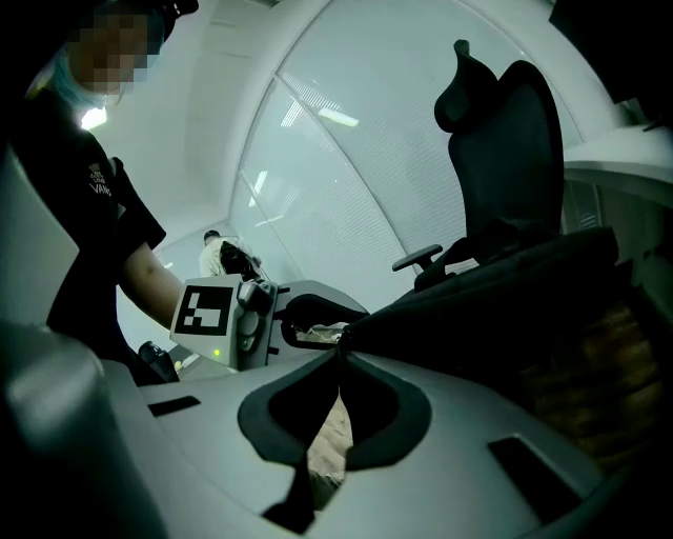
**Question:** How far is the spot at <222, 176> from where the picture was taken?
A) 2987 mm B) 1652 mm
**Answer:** B

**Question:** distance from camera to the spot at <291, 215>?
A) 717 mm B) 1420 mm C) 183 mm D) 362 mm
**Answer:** B

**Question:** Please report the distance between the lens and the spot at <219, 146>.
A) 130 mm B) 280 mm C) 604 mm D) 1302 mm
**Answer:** D

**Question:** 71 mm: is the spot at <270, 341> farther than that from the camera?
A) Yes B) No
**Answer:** A

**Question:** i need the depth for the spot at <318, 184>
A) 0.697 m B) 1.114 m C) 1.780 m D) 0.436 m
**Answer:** B

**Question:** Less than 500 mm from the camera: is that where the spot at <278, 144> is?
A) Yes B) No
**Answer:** B

